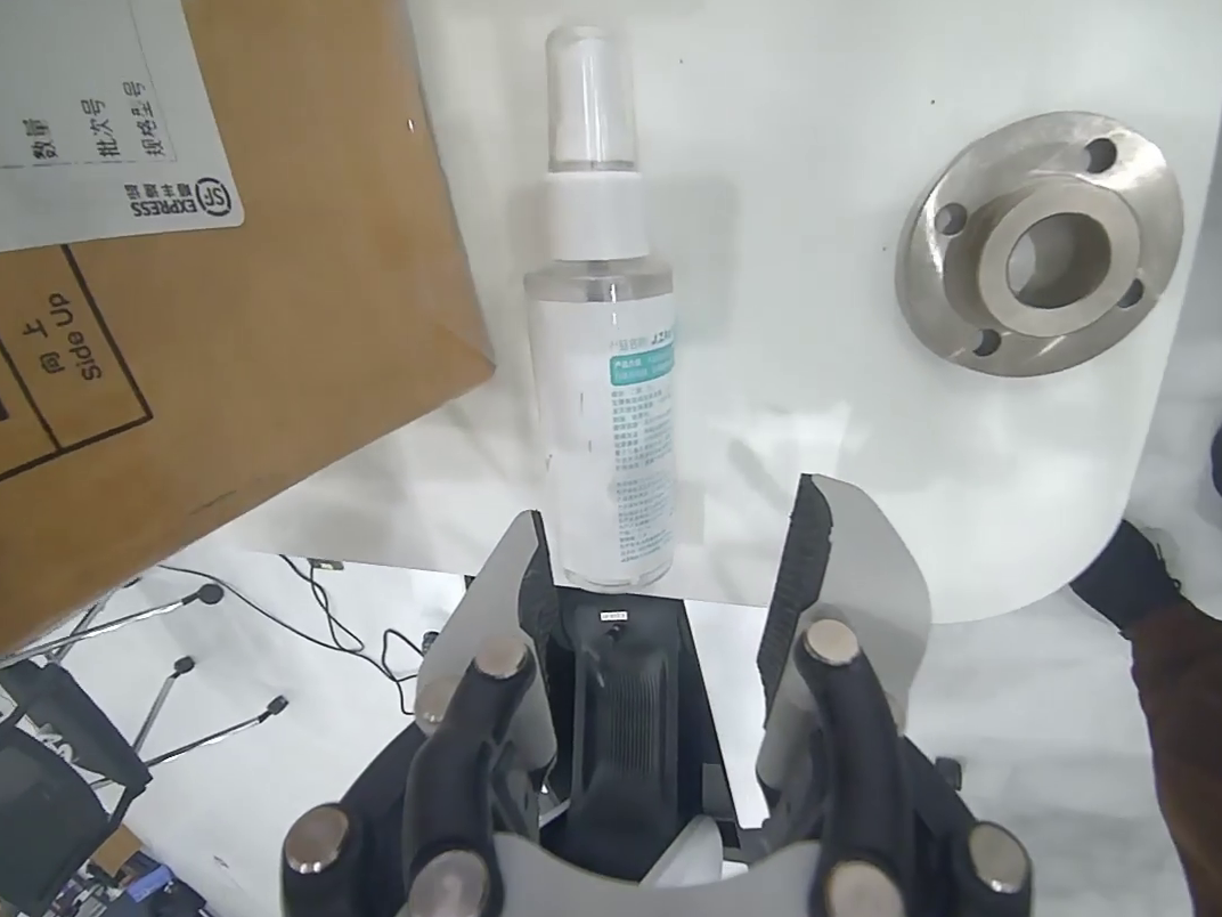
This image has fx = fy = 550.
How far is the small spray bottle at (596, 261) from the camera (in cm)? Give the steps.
Real size ≈ 14.0 cm
Opposite edges: (580, 26), (619, 588)
Size in the image = √((619 − 580)² + (588 − 26)²) = 563 px
Depth = focal length × real size / size in the image = 550 × 14.0 / 563 = 13.7 cm
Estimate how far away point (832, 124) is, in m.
0.12
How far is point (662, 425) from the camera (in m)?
0.15
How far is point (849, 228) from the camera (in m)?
0.13
